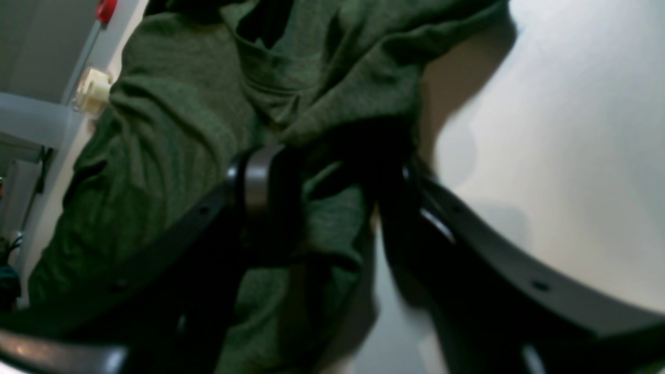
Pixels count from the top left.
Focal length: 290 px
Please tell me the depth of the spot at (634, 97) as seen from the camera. 7.9 centimetres.
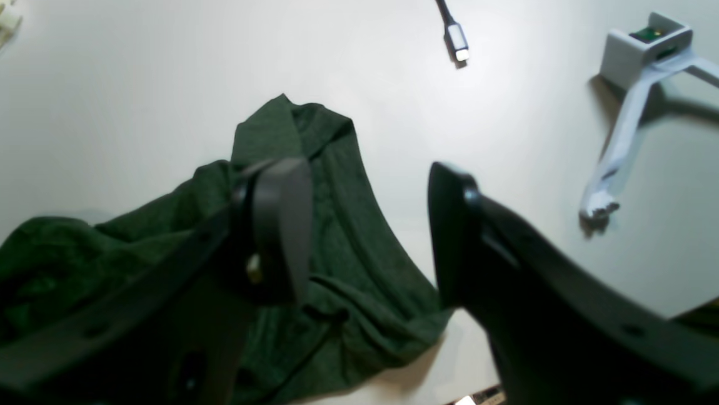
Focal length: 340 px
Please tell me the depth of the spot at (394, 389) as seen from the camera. 20.5 centimetres.
